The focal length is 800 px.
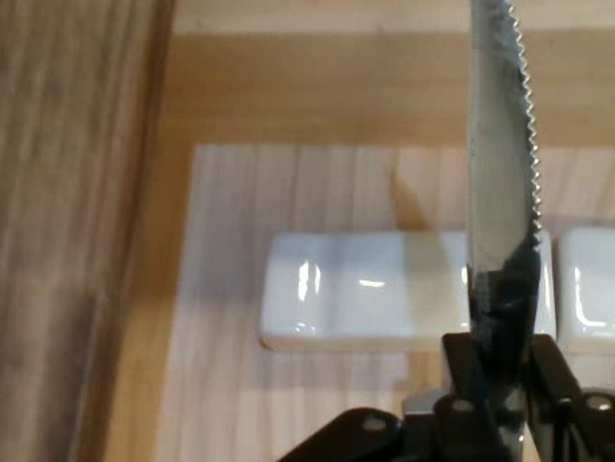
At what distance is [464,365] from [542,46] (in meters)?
0.119

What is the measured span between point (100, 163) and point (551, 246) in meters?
0.161

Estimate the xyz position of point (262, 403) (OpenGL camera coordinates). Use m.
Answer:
(-0.017, -0.065, -0.304)

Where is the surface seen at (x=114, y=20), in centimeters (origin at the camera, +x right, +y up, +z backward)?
(-5.5, 6.0, -23.5)

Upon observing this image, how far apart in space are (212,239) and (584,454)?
0.221m

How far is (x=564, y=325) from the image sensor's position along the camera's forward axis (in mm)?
273

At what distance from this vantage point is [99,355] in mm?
208

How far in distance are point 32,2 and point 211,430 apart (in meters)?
0.161

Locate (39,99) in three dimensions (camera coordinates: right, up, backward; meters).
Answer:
(-0.074, 0.037, -0.231)

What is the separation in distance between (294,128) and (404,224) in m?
0.057

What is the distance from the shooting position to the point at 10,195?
0.224 metres

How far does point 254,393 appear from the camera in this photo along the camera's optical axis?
306 mm

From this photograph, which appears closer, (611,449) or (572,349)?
(611,449)

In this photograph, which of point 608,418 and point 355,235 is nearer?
point 608,418

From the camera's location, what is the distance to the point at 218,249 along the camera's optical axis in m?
0.326

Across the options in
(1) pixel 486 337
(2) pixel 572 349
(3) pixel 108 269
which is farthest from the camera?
(2) pixel 572 349

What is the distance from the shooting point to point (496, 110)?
0.148 metres

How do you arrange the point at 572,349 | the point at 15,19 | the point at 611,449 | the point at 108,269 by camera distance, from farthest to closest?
1. the point at 572,349
2. the point at 15,19
3. the point at 108,269
4. the point at 611,449

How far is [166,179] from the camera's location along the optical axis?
13.34 inches

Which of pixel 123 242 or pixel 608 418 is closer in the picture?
pixel 608 418

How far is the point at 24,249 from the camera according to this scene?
21.9 centimetres

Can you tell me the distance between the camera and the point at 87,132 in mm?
226

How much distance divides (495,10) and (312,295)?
16.1 centimetres
